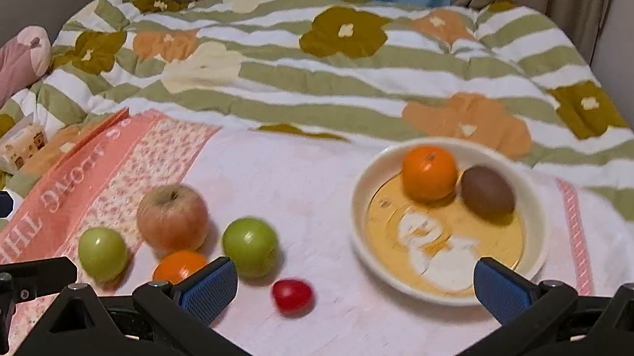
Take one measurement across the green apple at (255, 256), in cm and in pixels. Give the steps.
True size ~ 5.7 cm
Edges: (240, 218), (264, 279)
Size in the image = sqrt((264 - 240)**2 + (279 - 218)**2) = 66 px
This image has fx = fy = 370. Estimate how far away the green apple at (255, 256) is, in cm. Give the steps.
Distance = focal length * true size / size in the image = 370 * 5.7 / 66 = 32.0 cm
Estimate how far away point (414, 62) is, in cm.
86.3
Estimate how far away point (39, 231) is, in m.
0.310
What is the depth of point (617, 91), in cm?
105.9
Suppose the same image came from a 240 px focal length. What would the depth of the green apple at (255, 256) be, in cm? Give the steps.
Distance = focal length * true size / size in the image = 240 * 5.7 / 66 = 20.7 cm
